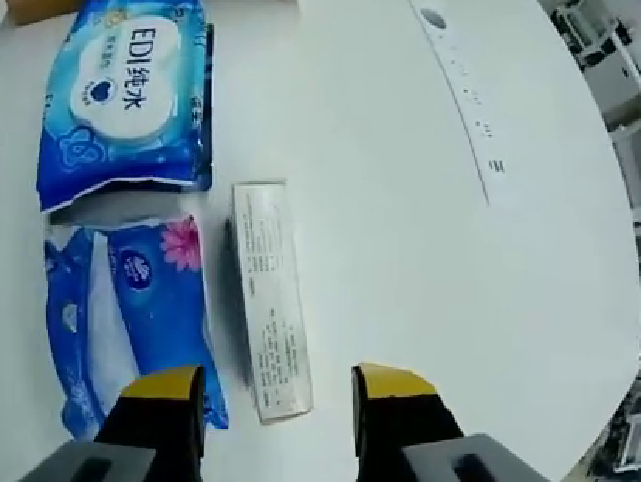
**Suppose the wrist-camera picture is spun 180 degrees. Of the blue tissue pack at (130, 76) or the blue soft packet at (155, 254), which ends up closer to the image's bottom?**
the blue tissue pack

**Cropping slivers off the image's upper edge, which object is lost sooner, the blue soft packet at (155, 254) or the blue tissue pack?**
the blue tissue pack

**If the picture stays fixed, which way must the frame move to put the blue tissue pack in the centre, left or right?**
left

**To drag the blue tissue pack toward the middle of the image, which side of it do you hold, left or right?**
right

